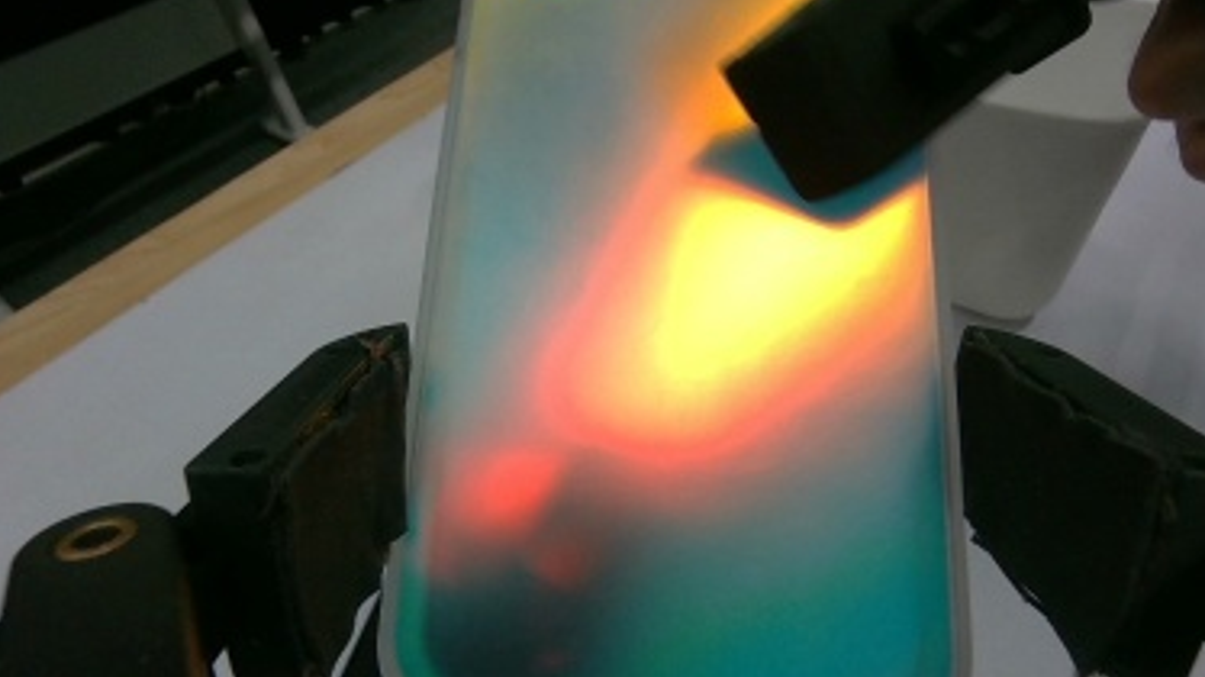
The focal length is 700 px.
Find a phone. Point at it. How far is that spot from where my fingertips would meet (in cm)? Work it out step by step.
Where the fingertips would meet: pixel (679, 385), depth ≈ 11.2 cm
Phone: pixel (674, 565), depth ≈ 8.2 cm
Ahead = object depth − fingertip depth = 8.2 − 11.2 = -3.0 cm
Right of the fingertips ≈ -0.3 cm
Down from the fingertips ≈ 1.9 cm
Total distance = √(ahead² + right² + down²) = √((-3.0)² + (-0.3)² + 1.9²) = 3.6 cm
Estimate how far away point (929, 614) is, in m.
0.079
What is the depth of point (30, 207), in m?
1.660
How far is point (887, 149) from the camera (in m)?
0.085
